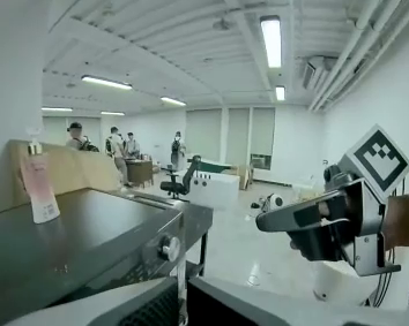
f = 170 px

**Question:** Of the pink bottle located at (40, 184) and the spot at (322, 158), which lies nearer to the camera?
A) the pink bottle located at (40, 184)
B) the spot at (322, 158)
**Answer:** A) the pink bottle located at (40, 184)

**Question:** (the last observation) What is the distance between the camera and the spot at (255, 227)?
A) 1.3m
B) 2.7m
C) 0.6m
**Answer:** B) 2.7m

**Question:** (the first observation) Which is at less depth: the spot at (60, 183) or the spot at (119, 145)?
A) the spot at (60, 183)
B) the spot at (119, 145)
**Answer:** A) the spot at (60, 183)

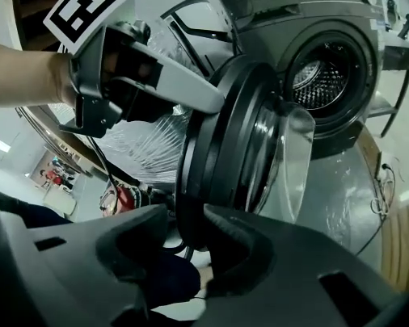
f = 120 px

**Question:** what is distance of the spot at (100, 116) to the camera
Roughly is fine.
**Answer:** 0.1m.

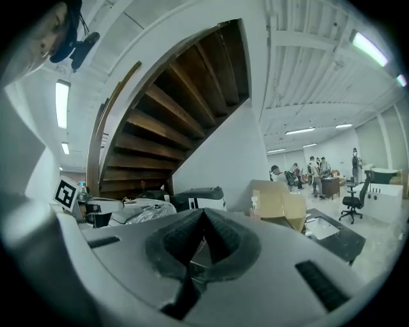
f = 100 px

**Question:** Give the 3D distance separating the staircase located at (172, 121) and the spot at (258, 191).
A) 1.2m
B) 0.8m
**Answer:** A) 1.2m

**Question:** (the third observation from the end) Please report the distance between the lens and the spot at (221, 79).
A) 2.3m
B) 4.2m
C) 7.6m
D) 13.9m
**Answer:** B) 4.2m

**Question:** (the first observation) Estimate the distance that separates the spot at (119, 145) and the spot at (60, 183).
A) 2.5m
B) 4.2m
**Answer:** B) 4.2m

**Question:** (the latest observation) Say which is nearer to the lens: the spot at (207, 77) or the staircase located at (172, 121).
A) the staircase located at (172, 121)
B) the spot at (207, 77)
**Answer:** B) the spot at (207, 77)

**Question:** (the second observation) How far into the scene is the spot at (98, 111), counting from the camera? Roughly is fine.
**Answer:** 0.1m.

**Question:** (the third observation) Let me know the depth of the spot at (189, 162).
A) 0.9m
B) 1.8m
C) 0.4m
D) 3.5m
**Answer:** B) 1.8m

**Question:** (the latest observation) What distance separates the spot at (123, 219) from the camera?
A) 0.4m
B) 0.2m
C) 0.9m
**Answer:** A) 0.4m

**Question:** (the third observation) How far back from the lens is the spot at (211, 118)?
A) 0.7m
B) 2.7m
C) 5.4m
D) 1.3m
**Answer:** D) 1.3m

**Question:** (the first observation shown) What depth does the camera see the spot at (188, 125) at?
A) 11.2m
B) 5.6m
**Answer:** B) 5.6m

